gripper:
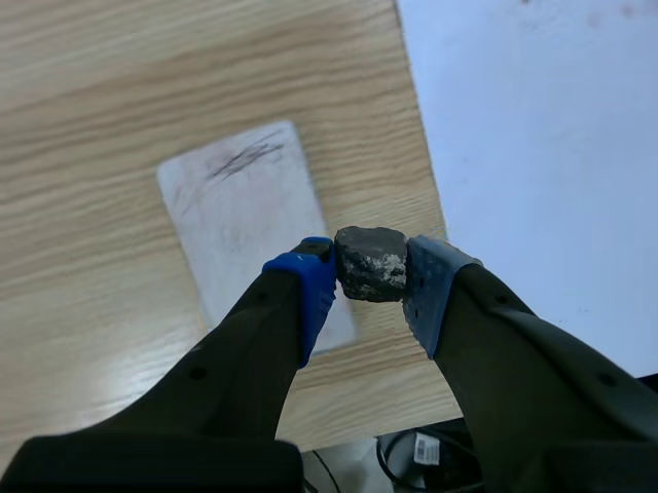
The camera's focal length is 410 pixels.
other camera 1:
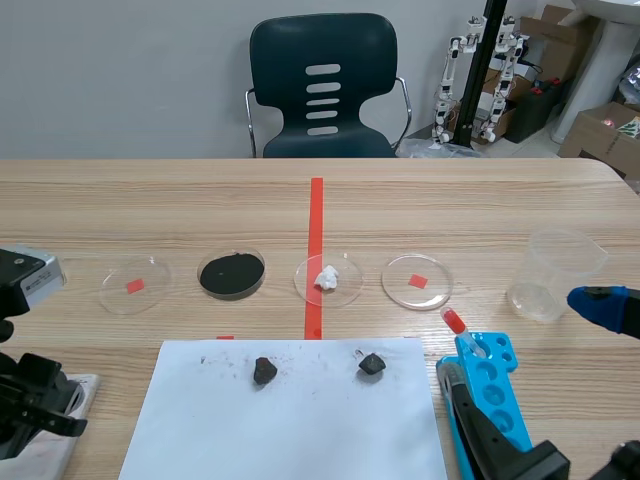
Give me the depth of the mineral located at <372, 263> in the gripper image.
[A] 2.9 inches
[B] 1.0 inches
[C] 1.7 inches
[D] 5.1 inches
D
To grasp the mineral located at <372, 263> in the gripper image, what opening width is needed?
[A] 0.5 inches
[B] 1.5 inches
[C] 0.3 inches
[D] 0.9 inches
D
